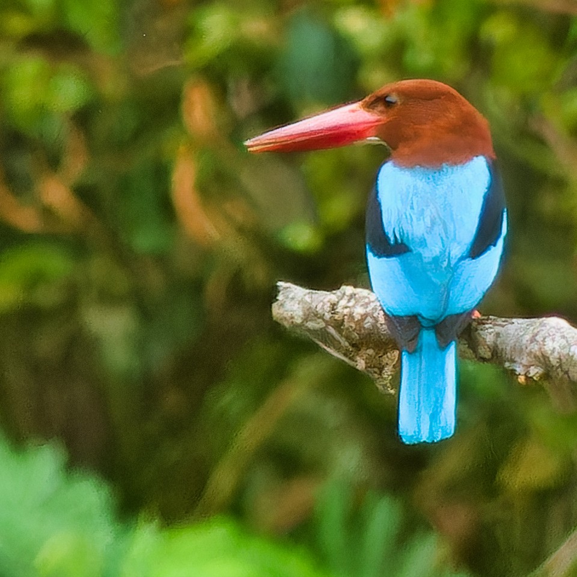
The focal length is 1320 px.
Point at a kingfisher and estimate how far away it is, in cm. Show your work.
Location: (422, 229)
Edges: (398, 82), (452, 434)
Apparent size = √((452 - 398)² + (434 - 82)²) = 356 px
True size ≈ 17.5 cm
Distance = focal length × true size / apparent size = 1320 × 17.5 / 356 = 64.9 cm
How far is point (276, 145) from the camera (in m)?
0.643
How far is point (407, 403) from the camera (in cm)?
62.1
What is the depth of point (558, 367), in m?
0.600
